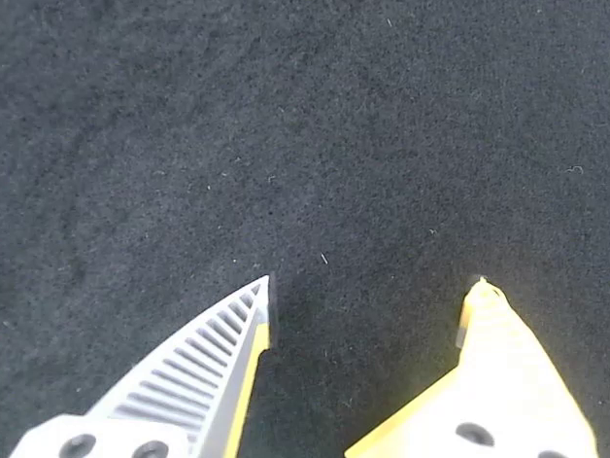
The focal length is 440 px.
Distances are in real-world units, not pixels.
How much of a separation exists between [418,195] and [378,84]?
0.046 meters

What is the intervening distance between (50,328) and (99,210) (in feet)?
0.124

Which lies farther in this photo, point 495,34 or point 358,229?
point 495,34

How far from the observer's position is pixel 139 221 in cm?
14.1

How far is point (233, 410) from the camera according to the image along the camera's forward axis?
3.61 inches

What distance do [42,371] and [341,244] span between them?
102mm

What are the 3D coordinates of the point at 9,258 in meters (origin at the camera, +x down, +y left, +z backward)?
(0.009, 0.088, -0.130)

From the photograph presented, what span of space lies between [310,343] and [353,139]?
0.076 metres

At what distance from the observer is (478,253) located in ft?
0.580

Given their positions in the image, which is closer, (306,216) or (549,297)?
(306,216)

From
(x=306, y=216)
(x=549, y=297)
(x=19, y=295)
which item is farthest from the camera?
(x=549, y=297)

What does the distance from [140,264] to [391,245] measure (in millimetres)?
89

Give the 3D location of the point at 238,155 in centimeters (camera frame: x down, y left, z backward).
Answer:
(-2.6, 2.3, -15.2)

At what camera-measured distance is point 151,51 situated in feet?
0.483

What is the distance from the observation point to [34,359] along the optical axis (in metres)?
0.129

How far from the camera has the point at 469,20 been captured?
0.611 ft

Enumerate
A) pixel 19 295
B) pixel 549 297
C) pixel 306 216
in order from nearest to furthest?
pixel 19 295 → pixel 306 216 → pixel 549 297

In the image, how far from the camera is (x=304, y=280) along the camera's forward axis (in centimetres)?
15.5

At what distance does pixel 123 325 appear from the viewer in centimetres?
13.7

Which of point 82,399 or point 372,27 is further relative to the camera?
point 372,27

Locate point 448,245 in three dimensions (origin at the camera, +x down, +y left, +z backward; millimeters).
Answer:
(6, -56, -173)

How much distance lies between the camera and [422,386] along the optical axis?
6.47 inches

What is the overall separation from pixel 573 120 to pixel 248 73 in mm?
144
